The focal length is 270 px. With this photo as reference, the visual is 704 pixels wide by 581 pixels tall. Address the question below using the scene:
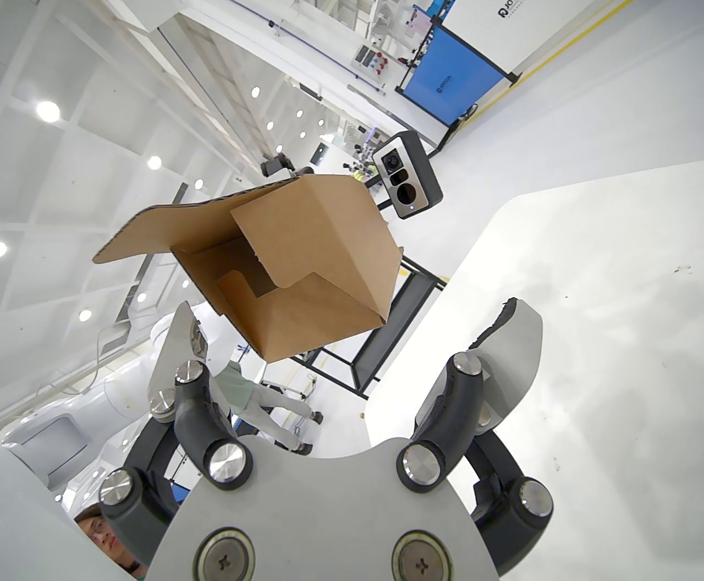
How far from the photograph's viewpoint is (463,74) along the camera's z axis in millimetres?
2925

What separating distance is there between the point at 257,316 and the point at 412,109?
4611 mm

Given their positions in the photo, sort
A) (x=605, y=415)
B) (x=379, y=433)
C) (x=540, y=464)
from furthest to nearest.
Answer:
(x=379, y=433) > (x=540, y=464) > (x=605, y=415)

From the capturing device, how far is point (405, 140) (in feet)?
0.664

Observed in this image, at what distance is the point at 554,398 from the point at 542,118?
2525mm

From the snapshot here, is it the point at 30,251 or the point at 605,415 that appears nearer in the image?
the point at 605,415

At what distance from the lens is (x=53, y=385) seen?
3909 millimetres

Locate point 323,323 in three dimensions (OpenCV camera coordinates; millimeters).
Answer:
(-5, 18, 138)

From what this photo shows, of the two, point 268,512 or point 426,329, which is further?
point 426,329

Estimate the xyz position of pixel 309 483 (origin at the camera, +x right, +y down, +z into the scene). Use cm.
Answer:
(-0.5, 4.1, 5.6)

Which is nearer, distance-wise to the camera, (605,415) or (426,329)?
(605,415)

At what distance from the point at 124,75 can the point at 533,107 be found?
14.001 feet

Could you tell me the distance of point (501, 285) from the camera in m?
0.432

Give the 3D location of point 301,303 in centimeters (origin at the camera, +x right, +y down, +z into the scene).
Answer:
(-1.7, 0.8, 14.1)

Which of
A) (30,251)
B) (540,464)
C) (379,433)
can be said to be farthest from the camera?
(30,251)

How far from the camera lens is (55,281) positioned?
3.323 meters

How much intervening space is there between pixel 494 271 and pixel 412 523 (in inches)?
20.05

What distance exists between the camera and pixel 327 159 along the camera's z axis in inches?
209.11

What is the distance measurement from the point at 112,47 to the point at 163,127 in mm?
1130

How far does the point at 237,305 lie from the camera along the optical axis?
15.1cm

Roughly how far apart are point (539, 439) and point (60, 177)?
14.285 feet

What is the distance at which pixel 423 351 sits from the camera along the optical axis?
0.552 metres

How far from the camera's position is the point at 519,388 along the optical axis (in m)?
0.075
